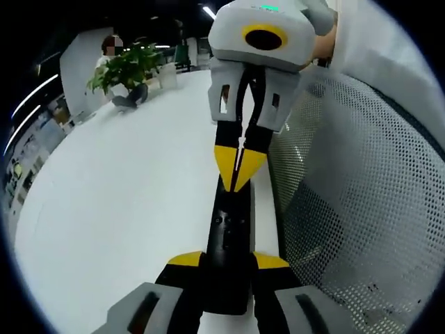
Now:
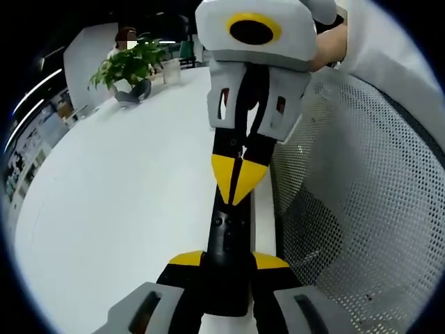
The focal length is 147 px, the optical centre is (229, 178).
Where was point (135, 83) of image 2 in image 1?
[132, 87]
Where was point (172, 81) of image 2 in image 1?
[168, 85]
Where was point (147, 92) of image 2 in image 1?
[143, 97]
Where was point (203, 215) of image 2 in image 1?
[203, 214]
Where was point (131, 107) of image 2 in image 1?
[129, 111]
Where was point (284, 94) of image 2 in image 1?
[278, 91]
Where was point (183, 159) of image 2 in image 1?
[182, 161]
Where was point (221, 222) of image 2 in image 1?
[221, 220]
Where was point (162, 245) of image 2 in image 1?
[162, 246]
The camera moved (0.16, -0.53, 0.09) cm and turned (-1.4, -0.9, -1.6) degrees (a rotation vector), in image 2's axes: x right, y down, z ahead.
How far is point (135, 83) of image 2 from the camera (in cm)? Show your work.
Same point in image 1: (132, 87)
Lens distortion: too large to triangulate
Depth ≈ 42.7 cm
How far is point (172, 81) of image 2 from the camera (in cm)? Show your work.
Same point in image 1: (168, 85)
Lens distortion: too large to triangulate
Depth ≈ 54.6 cm
